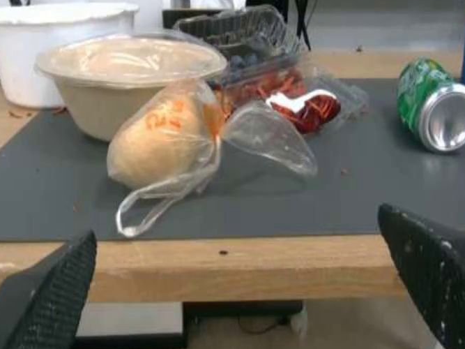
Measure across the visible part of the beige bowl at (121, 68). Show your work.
Physical size ≈ 15.4 cm
Edge pixels: (65, 103), (180, 33)
Apparent size = √((180 − 65)² + (103 − 33)²) = 135 px
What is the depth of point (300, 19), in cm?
204.1
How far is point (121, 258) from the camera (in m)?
0.23
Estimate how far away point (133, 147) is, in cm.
25.9
